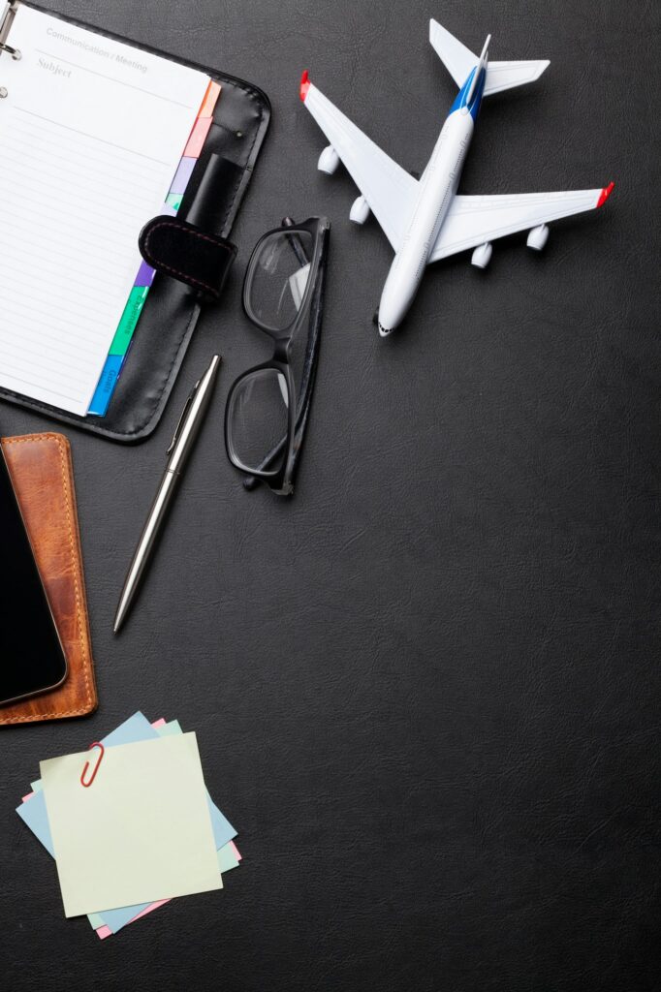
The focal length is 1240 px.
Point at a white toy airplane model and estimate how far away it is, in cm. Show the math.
Location: (435, 194)
Opposite edges: (384, 333), (488, 39)
Span in pixels = sqrt((488 - 384)^2 + (333 - 39)^2) = 312 px
Real span: about 14.8 cm
Distance from the camera = focal length * real span / span in pixels = 1240 * 14.8 / 312 = 58.8 cm
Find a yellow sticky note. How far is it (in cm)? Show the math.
Location: (131, 824)
Opposite edges: (59, 885), (199, 765)
Span in pixels = sqrt((199 - 59)^2 + (885 - 765)^2) = 184 px
Real span: about 8.5 cm
Distance from the camera = focal length * real span / span in pixels = 1240 * 8.5 / 184 = 57.3 cm
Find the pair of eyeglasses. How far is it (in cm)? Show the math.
Location: (291, 362)
Opposite edges: (251, 487), (297, 225)
Span in pixels = sqrt((297 - 251)^2 + (487 - 225)^2) = 266 px
Real span: about 12.6 cm
Distance from the camera = focal length * real span / span in pixels = 1240 * 12.6 / 266 = 58.7 cm
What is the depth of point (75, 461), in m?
0.586
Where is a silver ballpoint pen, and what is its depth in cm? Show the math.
Location: (169, 484)
Opposite edges: (115, 633), (216, 356)
Span in pixels = sqrt((216 - 115)^2 + (633 - 356)^2) = 295 px
Real span: about 13.9 cm
Distance from the camera = focal length * real span / span in pixels = 1240 * 13.9 / 295 = 58.4 cm
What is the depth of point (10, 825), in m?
0.574
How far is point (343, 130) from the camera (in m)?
0.585
